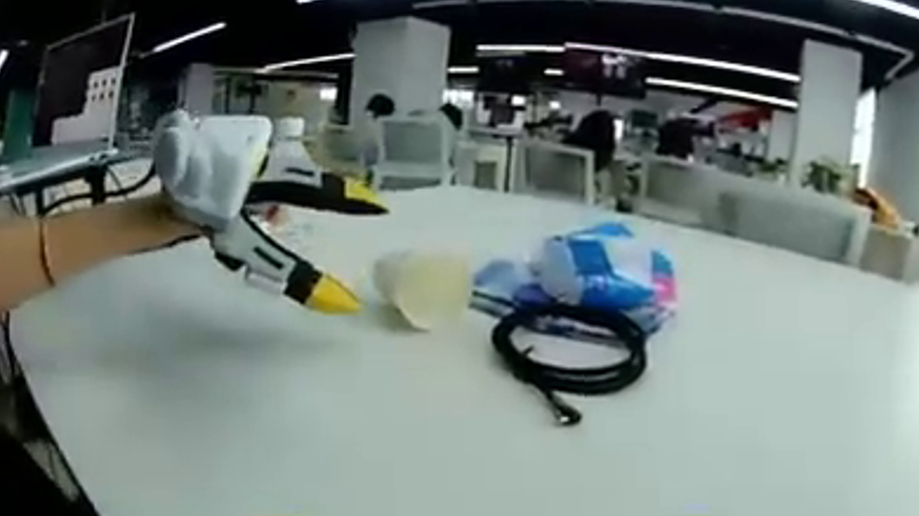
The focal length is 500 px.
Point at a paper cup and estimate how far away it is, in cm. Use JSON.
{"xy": [425, 286], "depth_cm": 44.4}
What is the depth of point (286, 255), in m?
0.354
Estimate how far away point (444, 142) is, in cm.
345.8
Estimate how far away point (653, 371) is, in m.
0.401
